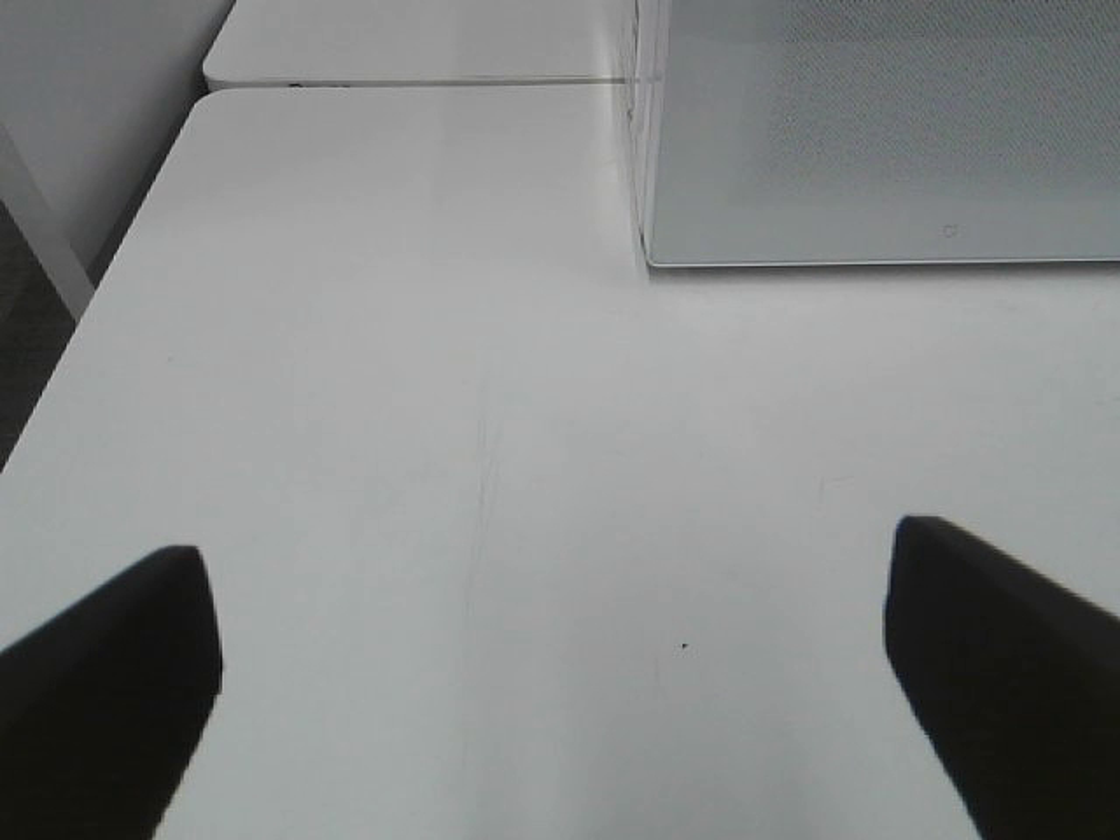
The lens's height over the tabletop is 365 millimetres.
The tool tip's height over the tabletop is 253 millimetres.
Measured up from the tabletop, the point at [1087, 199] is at 57 millimetres.
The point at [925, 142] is 96 millimetres above the tabletop.
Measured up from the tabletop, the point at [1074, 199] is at 58 millimetres.
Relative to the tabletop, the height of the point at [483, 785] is 0 millimetres.
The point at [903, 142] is 96 millimetres above the tabletop.
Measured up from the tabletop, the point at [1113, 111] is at 112 millimetres.
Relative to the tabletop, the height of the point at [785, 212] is 53 millimetres.
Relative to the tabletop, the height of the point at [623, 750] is 0 millimetres.
